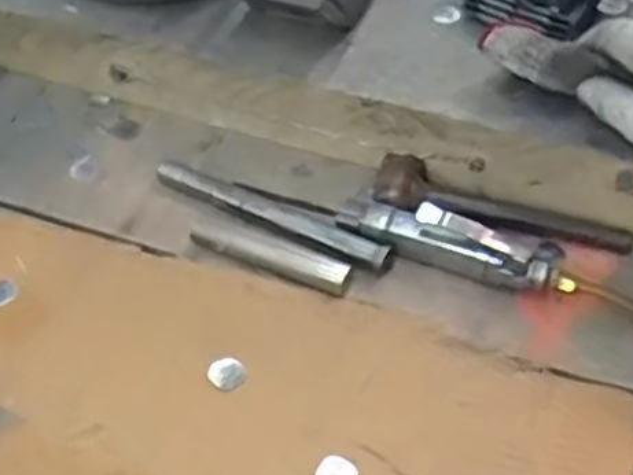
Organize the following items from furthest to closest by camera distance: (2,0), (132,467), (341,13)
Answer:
1. (2,0)
2. (341,13)
3. (132,467)

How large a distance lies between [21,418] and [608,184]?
0.424 m

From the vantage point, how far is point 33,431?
54.6cm

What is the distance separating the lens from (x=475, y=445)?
53.0cm

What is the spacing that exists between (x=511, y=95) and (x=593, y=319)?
171 mm

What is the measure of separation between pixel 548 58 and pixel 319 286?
8.63 inches

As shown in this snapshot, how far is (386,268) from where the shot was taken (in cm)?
62.3

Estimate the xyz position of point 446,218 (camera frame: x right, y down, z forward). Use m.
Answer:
(0.090, -0.013, 0.597)

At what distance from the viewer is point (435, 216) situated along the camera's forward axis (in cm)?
60.3

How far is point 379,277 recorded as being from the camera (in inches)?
24.42

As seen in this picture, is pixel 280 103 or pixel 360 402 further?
pixel 280 103

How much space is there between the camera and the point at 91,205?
67.5cm

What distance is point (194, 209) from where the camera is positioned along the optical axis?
657 mm

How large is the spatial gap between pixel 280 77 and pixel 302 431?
27.5cm

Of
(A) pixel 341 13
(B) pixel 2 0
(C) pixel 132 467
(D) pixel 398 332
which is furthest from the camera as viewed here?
(B) pixel 2 0

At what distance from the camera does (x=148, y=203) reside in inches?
26.41

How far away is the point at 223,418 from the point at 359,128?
24.4 cm

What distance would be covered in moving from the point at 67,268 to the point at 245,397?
0.556 ft

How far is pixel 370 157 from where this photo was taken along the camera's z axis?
2.212ft

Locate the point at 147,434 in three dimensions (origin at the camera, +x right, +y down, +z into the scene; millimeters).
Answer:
(-104, 122, 540)

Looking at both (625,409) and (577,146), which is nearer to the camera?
(625,409)

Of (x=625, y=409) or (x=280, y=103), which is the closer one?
(x=625, y=409)

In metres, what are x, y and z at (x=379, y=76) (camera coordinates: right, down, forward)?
(0.048, -0.123, 0.656)
